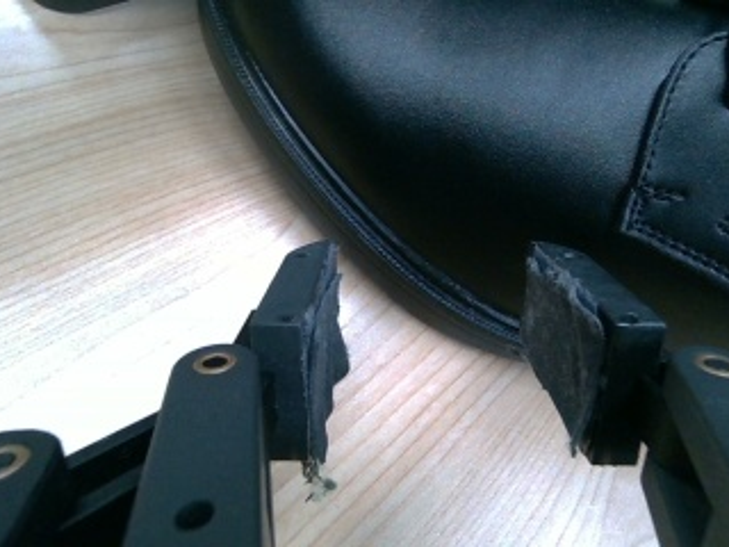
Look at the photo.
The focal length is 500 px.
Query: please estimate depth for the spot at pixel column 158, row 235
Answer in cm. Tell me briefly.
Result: About 13.7 cm.
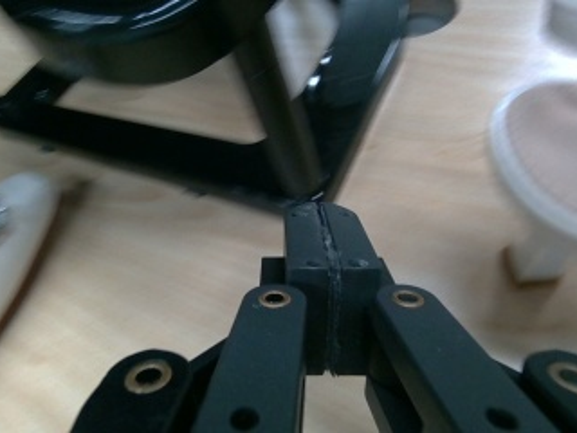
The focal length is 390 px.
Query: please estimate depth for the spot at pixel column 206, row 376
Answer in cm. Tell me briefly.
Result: About 6.3 cm.
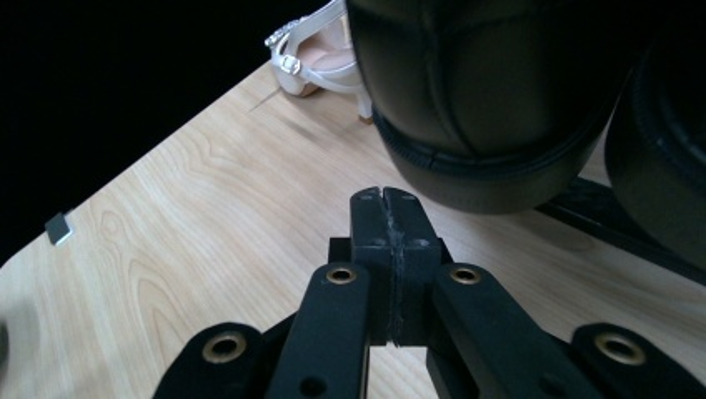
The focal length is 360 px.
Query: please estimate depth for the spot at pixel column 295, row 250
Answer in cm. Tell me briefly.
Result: About 27.0 cm.
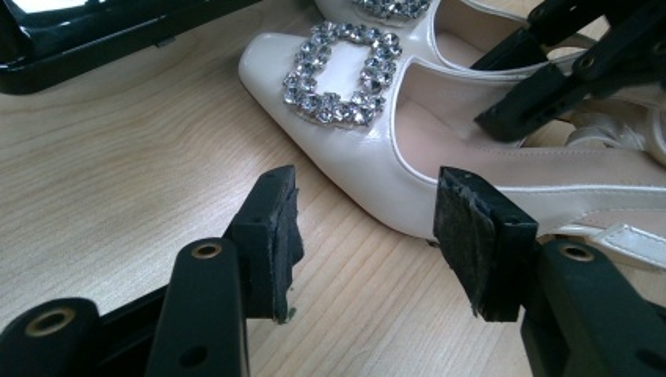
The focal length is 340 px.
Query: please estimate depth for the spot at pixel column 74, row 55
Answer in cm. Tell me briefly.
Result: About 14.1 cm.
